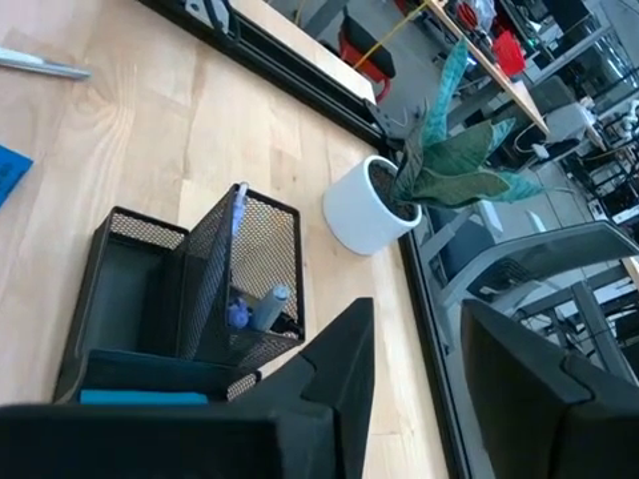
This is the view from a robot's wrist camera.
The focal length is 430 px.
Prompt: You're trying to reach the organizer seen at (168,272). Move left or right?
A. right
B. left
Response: B

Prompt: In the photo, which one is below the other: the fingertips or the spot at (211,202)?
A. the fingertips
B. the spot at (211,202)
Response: A

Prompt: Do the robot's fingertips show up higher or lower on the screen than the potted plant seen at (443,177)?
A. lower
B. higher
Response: A

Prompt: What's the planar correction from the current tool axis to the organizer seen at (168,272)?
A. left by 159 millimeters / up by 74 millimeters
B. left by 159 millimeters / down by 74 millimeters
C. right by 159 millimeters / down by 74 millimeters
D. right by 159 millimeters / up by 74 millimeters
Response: B

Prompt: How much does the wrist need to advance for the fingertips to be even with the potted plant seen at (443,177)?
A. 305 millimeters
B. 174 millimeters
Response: A

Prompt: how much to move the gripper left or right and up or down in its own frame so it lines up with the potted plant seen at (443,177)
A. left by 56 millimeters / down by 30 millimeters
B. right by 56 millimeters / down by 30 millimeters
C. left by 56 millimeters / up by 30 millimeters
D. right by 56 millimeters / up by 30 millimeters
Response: B

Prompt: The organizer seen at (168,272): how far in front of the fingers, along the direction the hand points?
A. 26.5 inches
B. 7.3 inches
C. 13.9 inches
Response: B

